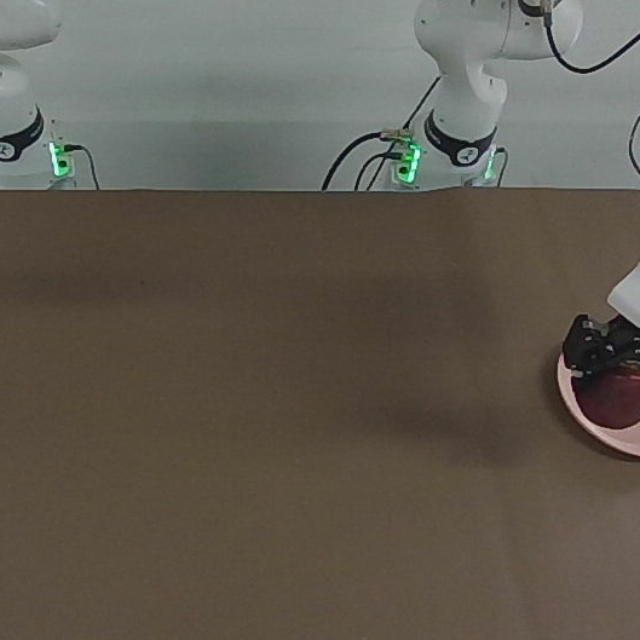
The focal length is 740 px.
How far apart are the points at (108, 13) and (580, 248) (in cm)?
112.2
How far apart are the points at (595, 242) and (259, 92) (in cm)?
95.0
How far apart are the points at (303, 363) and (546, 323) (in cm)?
36.4
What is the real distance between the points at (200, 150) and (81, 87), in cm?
35.3
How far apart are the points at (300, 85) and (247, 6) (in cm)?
25.3
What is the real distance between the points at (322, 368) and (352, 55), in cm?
103.1
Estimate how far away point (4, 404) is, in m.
0.998
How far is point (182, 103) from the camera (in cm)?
187.2
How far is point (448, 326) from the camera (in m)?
1.085
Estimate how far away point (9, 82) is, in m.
1.217
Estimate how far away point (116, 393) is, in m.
1.012
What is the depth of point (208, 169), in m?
2.049
